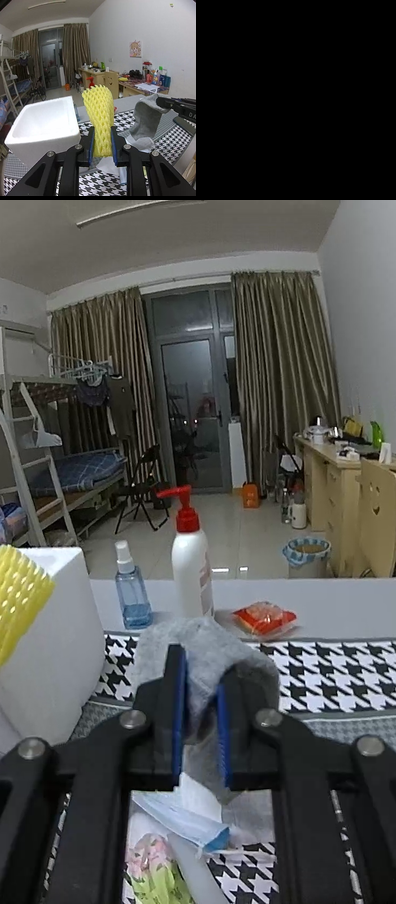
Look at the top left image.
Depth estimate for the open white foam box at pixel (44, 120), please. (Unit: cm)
27.4 cm
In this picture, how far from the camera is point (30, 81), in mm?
2721 mm
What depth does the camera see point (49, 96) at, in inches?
112.5 in
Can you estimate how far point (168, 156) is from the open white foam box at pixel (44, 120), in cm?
45.1 cm
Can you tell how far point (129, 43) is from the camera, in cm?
149.0 cm
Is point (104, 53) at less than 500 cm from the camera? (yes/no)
Yes
